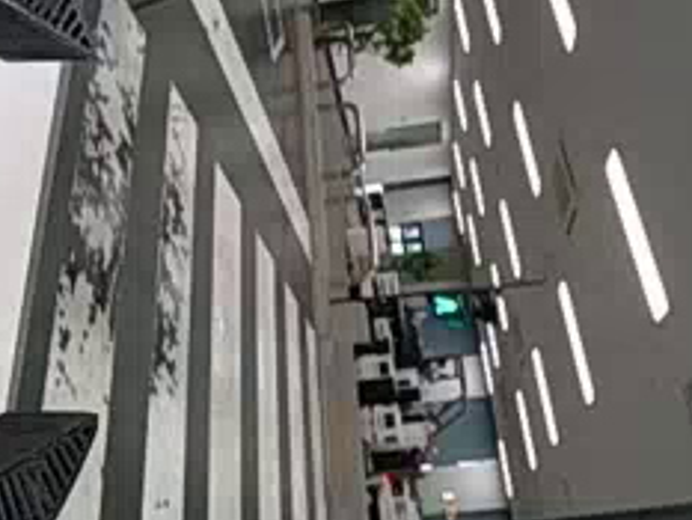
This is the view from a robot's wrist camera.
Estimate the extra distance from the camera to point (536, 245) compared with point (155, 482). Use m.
5.34 m
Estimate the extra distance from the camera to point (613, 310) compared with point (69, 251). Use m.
3.25 m
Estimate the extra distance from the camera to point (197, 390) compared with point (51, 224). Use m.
1.10 m
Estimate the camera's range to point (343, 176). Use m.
7.96 m
